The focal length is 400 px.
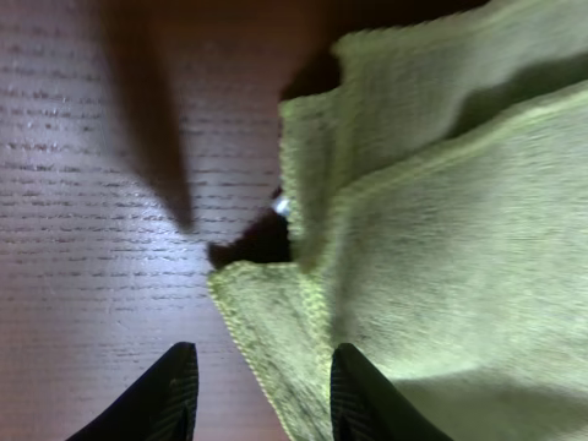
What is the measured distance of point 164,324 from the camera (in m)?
0.122

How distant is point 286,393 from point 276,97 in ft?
0.344

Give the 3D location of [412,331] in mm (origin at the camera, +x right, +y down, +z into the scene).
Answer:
(37, 35, 130)

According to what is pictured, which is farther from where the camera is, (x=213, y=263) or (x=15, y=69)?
(x=213, y=263)

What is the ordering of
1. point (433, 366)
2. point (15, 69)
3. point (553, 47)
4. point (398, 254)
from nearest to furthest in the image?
point (15, 69)
point (553, 47)
point (398, 254)
point (433, 366)

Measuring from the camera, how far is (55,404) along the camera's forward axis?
0.441 ft

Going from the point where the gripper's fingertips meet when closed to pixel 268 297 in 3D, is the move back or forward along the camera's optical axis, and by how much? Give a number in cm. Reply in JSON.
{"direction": "forward", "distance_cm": 2.5}

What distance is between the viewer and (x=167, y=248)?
0.344ft

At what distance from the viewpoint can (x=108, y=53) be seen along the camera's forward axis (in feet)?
0.244

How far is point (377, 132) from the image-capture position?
9.6 centimetres

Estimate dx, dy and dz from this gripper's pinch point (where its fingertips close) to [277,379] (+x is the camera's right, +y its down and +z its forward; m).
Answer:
(0.003, 0.021, 0.044)

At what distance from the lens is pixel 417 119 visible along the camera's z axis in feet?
0.316

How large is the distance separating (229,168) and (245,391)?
99 mm

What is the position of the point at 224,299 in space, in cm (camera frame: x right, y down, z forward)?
(-2.1, 2.4, 11.8)

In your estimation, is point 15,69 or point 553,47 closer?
point 15,69

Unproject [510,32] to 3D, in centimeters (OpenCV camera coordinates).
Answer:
(4.7, -4.1, 9.1)

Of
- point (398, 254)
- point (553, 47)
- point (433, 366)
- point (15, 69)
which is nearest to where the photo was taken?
point (15, 69)

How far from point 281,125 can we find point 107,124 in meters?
0.038

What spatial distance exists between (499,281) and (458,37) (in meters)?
0.075

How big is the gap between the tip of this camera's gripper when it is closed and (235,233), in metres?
0.034

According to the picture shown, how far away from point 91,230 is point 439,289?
0.327 feet

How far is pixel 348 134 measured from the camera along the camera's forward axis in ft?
0.314

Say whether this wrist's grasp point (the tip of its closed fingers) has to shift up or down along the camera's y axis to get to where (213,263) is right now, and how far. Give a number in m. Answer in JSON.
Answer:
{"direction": "up", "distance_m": 0.021}

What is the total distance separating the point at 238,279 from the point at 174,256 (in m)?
0.020

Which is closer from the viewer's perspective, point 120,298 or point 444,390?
point 120,298

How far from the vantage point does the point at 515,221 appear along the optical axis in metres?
0.116

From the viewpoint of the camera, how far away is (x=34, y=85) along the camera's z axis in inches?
2.92
